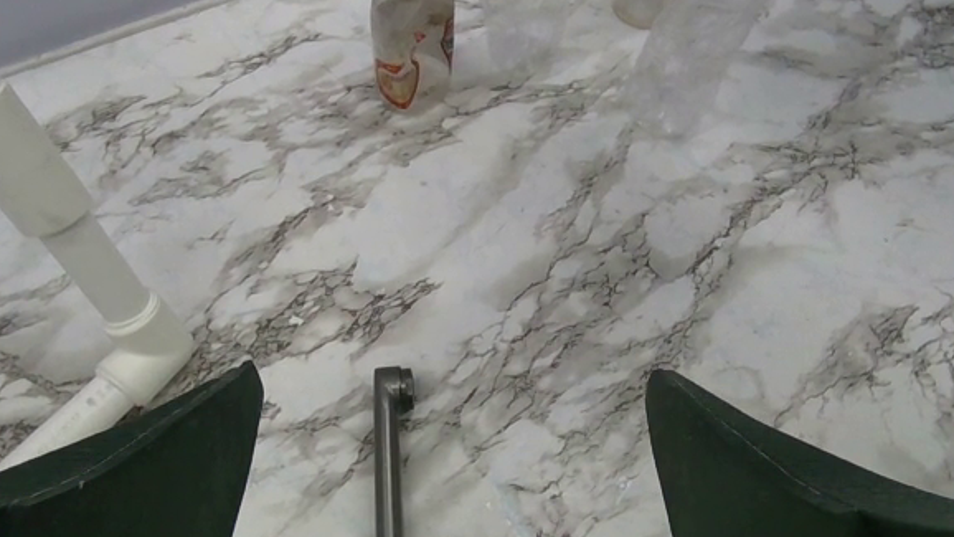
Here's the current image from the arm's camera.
Q1. How far forward, along the gripper's axis, is the thin metal rod from the tips of the jaws (centimetres)? Round it.
A1. 11 cm along the approach axis.

Q2. Relative to my fingertips, how far to the side is the small container at <413, 5> (centimetres)? Round it.
A2. Close to 4 cm left.

Q3. Teleop check — nudging the hand 10 cm forward, would it still be short of the small container at <413, 5>?
A3. yes

Q4. How far left or right should I steer the arm to line up with the thin metal rod (centimetres)? Round it.
A4. Looks like 4 cm left.

